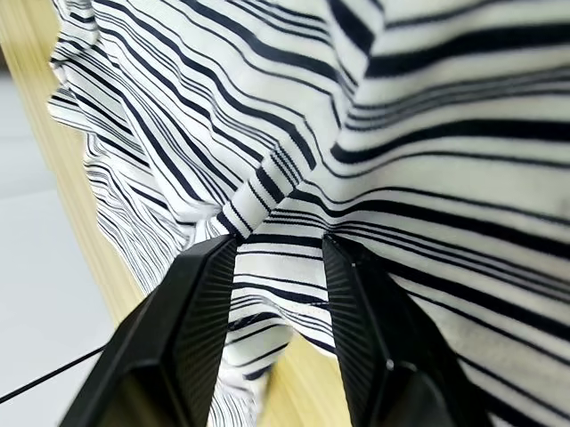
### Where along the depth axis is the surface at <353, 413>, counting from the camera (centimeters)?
7.0 cm

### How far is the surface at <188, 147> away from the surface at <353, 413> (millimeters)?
132 mm

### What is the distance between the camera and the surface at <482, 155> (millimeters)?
62 mm

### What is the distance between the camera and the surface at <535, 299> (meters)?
0.064 m

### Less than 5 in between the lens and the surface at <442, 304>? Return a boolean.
True

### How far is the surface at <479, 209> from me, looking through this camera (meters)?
0.066 m

